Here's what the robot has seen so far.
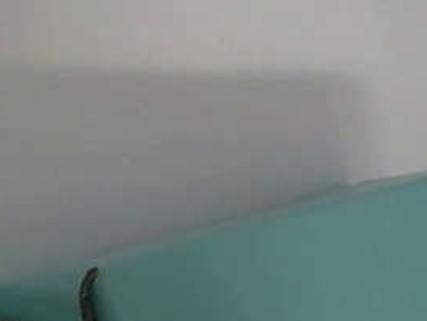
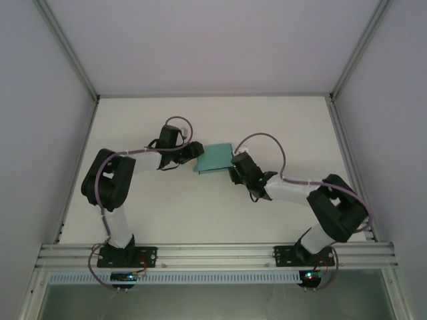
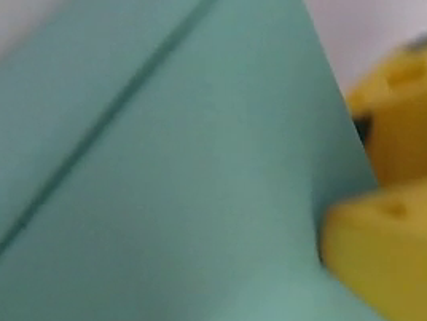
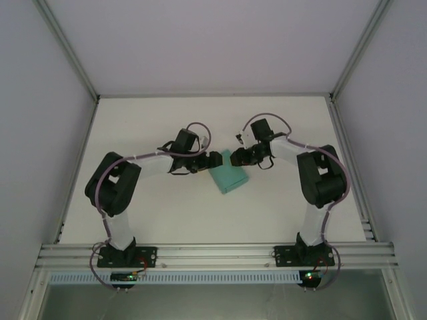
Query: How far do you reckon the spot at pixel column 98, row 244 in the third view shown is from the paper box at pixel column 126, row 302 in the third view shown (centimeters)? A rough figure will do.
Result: 1 centimeter
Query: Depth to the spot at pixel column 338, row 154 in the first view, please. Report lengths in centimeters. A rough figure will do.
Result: 22 centimeters
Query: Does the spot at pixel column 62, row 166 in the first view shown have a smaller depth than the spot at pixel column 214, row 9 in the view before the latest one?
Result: no
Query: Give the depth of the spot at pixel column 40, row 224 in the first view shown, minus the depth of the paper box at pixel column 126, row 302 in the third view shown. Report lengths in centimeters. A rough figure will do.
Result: 3 centimeters
